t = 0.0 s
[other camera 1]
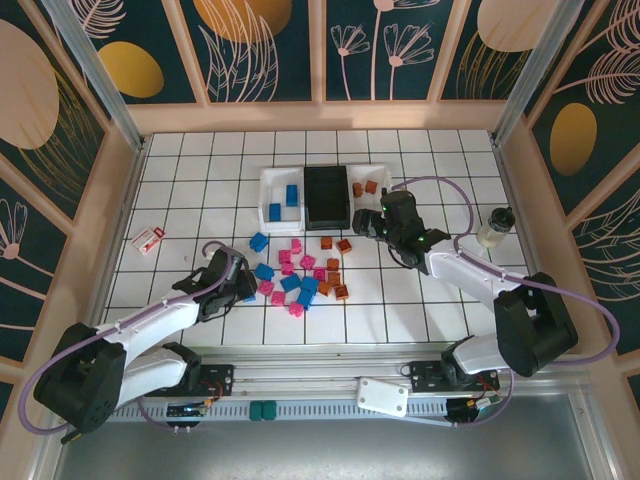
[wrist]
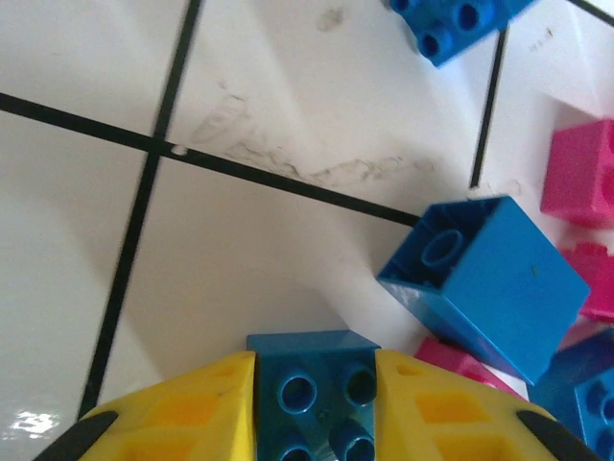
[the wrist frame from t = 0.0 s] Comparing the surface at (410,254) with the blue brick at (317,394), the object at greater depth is the surface at (410,254).
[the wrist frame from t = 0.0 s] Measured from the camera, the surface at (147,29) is 3.8 inches away.
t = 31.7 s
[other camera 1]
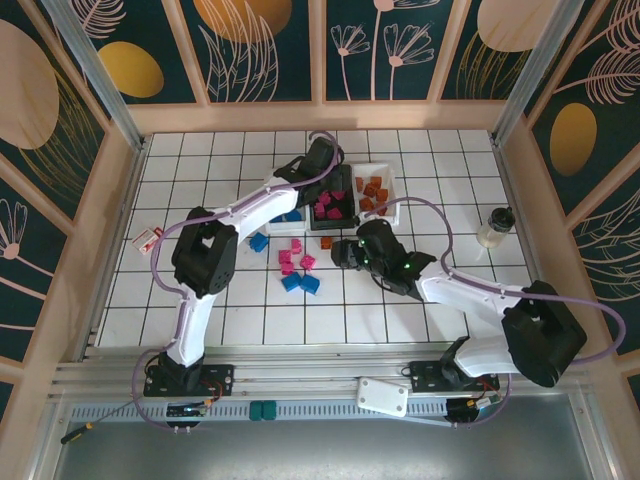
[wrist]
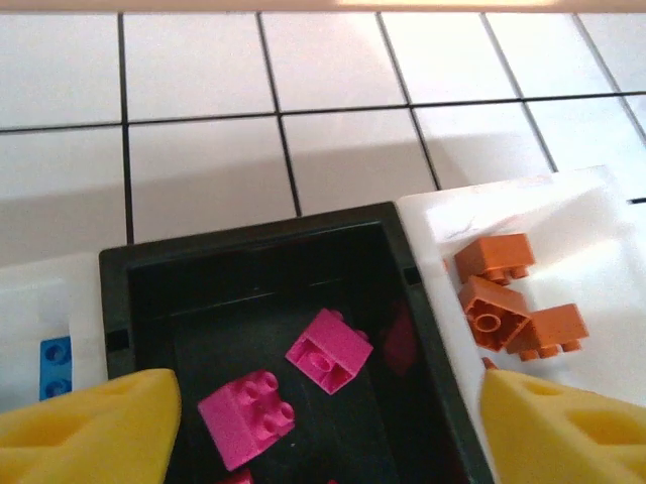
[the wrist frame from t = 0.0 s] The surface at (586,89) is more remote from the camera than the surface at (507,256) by 2.0 inches.
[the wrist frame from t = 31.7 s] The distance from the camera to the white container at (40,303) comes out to 5.7 inches.
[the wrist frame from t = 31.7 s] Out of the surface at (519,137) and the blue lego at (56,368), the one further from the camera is the surface at (519,137).
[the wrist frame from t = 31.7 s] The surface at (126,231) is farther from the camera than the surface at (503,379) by 5.7 inches.
